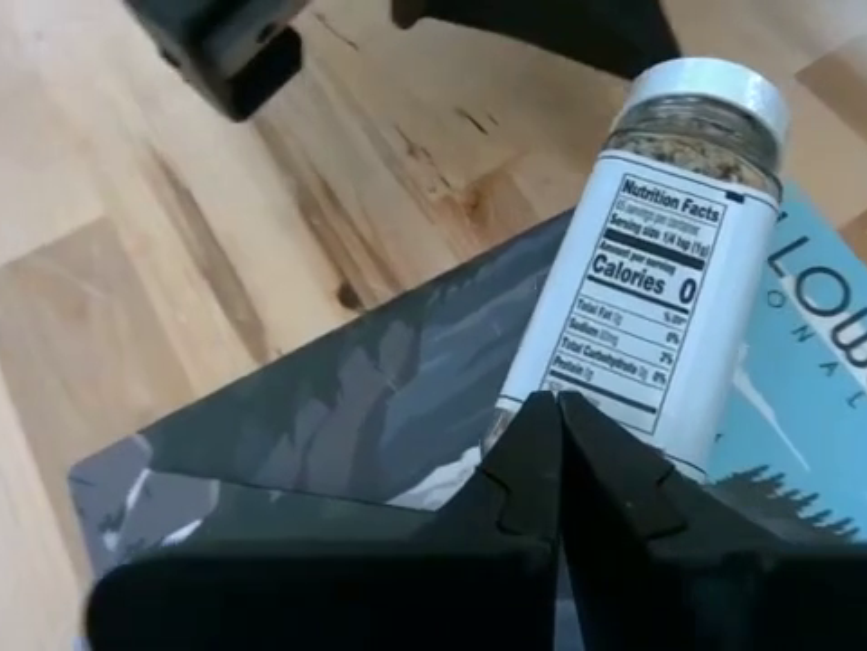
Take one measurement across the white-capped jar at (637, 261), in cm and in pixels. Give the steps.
Actual span: about 3.7 cm
Edges: (564, 241), (752, 294)
Apparent span = sqrt((752 - 564)^2 + (294 - 241)^2) = 195 px
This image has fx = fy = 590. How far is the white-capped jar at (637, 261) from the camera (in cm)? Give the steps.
Distance = focal length * actual span / apparent span = 590 * 3.7 / 195 = 11.2 cm
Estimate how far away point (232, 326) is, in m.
0.15
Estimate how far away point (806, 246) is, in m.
0.16
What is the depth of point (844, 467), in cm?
13.4
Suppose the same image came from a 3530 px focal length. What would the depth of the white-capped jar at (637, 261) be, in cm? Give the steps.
Distance = focal length * actual span / apparent span = 3530 * 3.7 / 195 = 67.0 cm
